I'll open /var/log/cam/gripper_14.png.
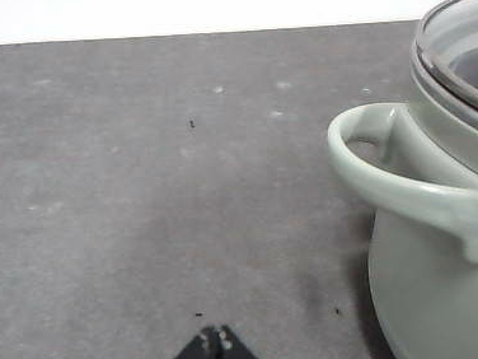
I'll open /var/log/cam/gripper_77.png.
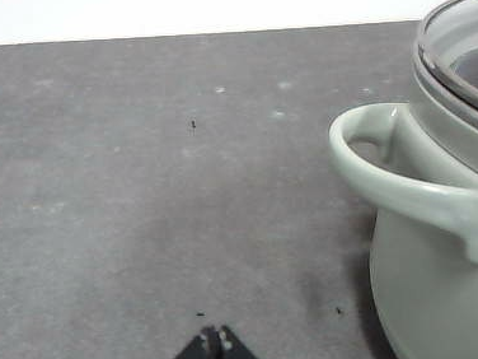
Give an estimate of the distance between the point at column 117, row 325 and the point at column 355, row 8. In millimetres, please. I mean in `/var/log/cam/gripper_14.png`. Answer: 603 millimeters
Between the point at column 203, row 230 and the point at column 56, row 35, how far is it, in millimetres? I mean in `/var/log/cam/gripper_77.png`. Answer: 488 millimeters
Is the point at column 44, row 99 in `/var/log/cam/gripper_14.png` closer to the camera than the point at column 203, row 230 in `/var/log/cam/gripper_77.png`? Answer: no
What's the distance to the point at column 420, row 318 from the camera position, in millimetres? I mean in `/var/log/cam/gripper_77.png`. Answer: 221 millimeters
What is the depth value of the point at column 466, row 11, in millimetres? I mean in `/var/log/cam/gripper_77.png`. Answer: 270 millimeters
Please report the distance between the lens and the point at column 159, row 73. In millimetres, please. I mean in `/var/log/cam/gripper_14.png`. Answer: 635 millimeters
